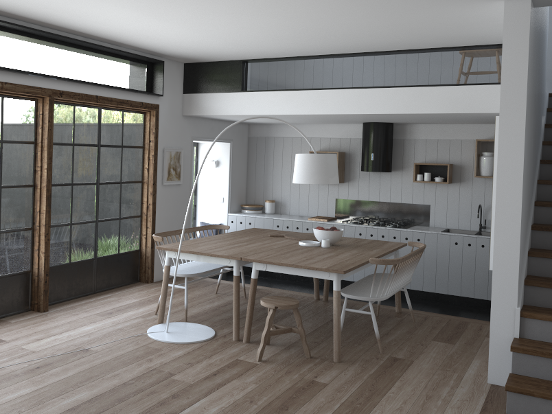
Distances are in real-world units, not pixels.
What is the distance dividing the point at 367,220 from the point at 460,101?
284cm

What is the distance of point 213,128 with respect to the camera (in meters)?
8.70

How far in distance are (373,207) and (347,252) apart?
3.06m

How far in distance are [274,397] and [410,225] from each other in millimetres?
4819

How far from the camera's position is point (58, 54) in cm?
602

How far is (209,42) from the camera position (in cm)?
641

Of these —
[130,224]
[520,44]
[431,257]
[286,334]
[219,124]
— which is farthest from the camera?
[219,124]

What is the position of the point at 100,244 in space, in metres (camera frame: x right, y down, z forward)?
(-2.02, 0.43, 6.89)

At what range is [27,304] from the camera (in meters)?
5.97

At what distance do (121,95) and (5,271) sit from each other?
2358mm

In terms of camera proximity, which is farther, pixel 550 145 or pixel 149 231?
pixel 149 231

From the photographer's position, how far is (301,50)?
6796 millimetres

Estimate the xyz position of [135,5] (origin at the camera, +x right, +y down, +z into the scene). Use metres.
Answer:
(-1.15, -1.65, 4.78)

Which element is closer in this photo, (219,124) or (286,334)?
(286,334)

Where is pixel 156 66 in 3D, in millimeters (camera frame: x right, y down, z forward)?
(-1496, -1766, 7425)

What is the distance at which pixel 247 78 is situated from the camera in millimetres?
7582

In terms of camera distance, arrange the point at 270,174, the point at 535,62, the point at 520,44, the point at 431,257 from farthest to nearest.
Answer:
the point at 270,174 > the point at 431,257 > the point at 535,62 > the point at 520,44

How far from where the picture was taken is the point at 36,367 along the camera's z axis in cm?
449

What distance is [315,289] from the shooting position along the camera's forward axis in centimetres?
719

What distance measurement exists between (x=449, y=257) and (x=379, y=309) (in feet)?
5.83

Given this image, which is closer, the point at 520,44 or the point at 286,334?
the point at 520,44

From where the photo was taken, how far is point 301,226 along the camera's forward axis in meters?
8.76

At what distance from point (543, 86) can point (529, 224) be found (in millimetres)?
1810
